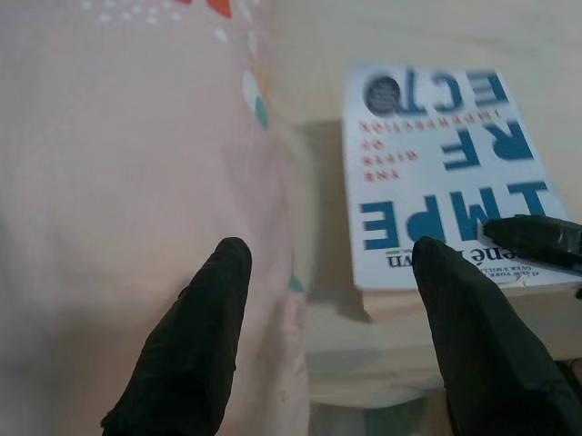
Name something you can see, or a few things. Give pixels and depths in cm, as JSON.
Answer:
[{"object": "book", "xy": [436, 173], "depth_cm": 27.6}]

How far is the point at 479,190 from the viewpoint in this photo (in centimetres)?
26.5

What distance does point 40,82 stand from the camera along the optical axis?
0.181 m

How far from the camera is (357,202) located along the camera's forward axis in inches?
10.95

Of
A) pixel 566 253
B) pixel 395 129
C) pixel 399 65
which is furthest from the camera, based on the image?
pixel 399 65

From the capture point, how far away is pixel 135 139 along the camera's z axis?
180mm

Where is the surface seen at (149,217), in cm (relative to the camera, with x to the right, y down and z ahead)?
(-6.6, 0.0, 16.7)

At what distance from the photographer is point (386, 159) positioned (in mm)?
288

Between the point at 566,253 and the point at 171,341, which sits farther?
the point at 566,253

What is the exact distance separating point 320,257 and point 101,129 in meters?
0.172

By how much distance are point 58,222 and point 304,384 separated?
14.9 centimetres

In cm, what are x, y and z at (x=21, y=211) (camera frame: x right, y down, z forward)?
(-11.7, -0.2, 15.8)

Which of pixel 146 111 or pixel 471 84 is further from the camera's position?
pixel 471 84

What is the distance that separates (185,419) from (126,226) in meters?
0.120

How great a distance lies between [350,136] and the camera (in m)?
0.301

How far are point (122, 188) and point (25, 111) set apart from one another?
61 mm

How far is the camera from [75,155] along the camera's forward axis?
0.552 ft

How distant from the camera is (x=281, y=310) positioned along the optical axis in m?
0.203
